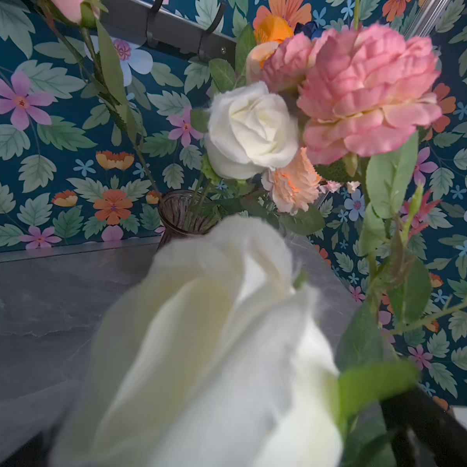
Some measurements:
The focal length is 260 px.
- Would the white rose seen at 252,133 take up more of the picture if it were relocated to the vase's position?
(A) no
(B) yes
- A
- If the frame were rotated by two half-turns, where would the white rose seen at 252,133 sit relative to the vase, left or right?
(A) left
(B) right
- B
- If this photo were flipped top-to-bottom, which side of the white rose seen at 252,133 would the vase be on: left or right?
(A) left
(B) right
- A
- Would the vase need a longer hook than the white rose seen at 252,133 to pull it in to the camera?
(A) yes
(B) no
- A
